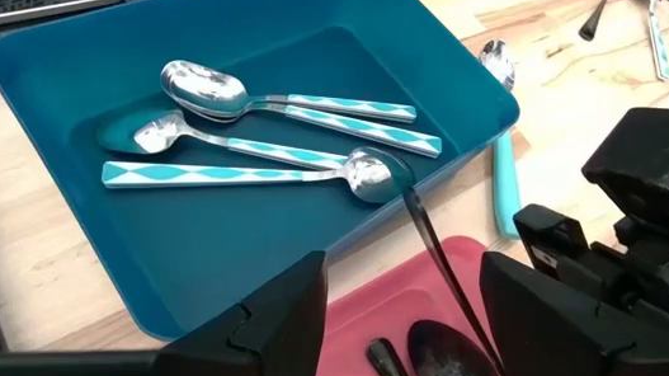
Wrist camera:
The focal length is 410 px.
The spot at pixel (560, 90) appears at a camera distance of 0.39 m.
Between the spot at pixel (144, 316) and the spot at pixel (300, 231), the lens is nearest to the spot at pixel (144, 316).
As the crow flies, the spot at pixel (660, 104) to the spot at pixel (142, 254) is 0.50 m.
